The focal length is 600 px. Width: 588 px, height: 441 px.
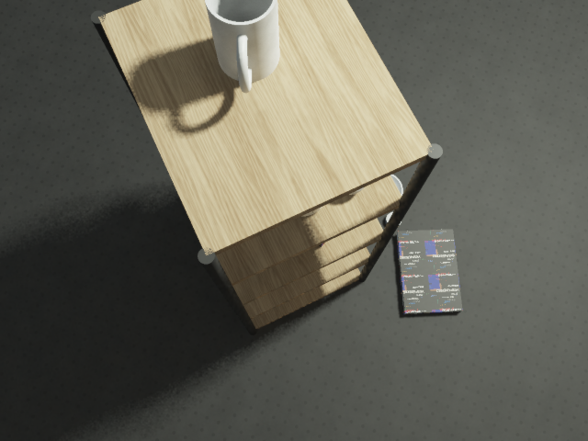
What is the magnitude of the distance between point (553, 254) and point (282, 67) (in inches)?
36.10

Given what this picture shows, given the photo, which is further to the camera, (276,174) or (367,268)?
(367,268)

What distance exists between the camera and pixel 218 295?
129.1 cm

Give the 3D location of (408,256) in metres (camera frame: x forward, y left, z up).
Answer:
(1.291, -0.247, -0.078)

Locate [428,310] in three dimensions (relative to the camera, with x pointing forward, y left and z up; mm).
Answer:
(1258, -283, -190)

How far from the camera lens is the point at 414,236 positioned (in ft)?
4.278

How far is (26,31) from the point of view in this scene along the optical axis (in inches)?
57.94

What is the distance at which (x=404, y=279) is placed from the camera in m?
1.277

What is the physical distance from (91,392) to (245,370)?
0.314m

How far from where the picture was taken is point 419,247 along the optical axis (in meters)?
1.297

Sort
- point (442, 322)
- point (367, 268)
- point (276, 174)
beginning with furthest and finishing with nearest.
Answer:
point (442, 322), point (367, 268), point (276, 174)

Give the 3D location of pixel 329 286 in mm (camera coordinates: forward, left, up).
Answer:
(1282, -75, -140)

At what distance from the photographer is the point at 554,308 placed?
1.282 metres

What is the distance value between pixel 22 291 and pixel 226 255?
72.3 cm

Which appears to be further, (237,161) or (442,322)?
(442,322)

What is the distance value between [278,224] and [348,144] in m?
0.112

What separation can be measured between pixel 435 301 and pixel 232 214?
770 millimetres

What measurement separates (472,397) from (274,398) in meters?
0.409

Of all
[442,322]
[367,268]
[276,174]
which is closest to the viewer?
[276,174]

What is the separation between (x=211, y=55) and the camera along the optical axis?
0.658 metres

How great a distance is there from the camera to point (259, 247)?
2.540 feet

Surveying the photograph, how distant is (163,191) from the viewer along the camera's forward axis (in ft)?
4.452
